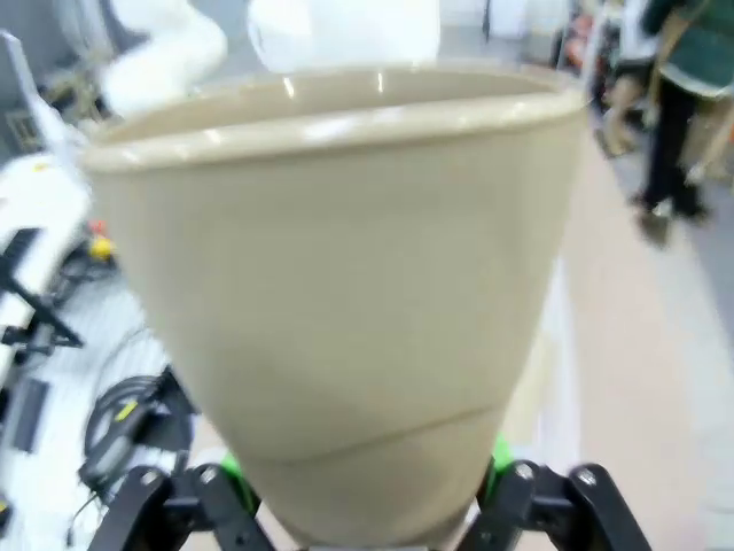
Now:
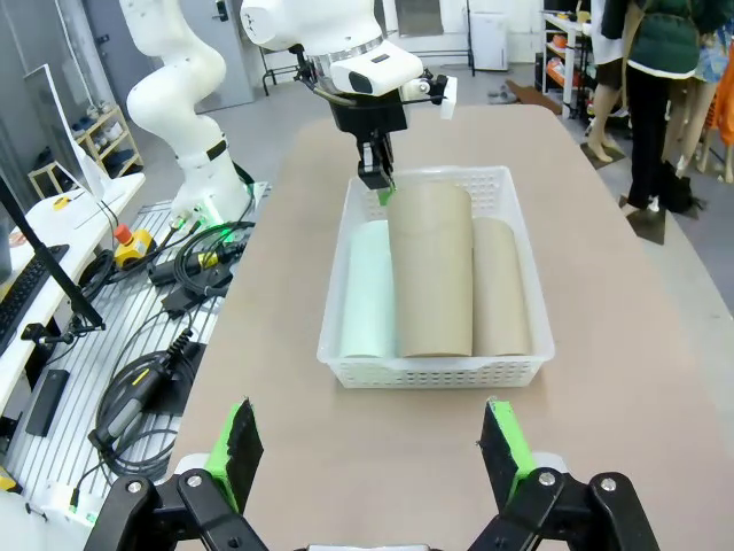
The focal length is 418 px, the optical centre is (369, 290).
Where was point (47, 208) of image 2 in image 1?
[26, 175]
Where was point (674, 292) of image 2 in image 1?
[671, 306]
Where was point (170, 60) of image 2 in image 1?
[160, 37]
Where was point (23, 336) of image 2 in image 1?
[4, 340]
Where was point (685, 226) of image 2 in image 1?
[690, 234]
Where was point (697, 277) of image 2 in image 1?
[695, 293]
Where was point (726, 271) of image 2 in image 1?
[724, 291]
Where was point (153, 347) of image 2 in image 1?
[136, 368]
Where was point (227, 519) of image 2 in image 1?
on the gripper
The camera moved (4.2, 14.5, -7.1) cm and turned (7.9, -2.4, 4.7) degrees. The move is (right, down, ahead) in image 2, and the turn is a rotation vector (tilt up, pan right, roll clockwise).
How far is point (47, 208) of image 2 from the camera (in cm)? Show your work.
In image 1: (26, 175)
Lens distortion: too large to triangulate
Depth ≈ 109.7 cm
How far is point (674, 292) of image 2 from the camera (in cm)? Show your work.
In image 1: (671, 306)
Lens distortion: too large to triangulate
Depth ≈ 140.3 cm
